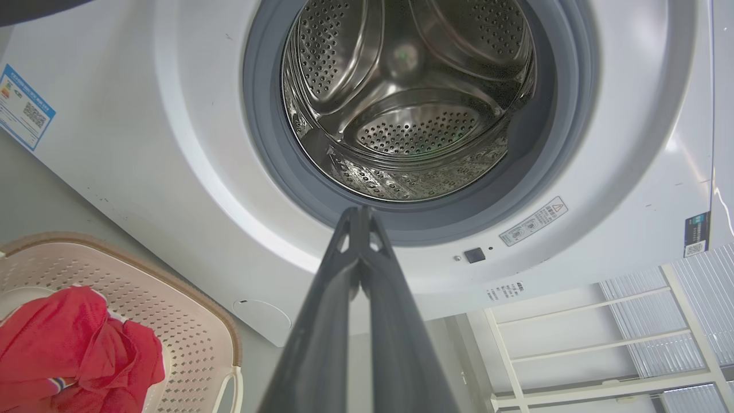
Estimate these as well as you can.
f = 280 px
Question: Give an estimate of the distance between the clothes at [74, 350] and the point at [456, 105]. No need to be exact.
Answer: approximately 73 cm

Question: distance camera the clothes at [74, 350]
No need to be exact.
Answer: approximately 27 cm

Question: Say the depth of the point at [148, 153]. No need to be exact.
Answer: approximately 33 cm

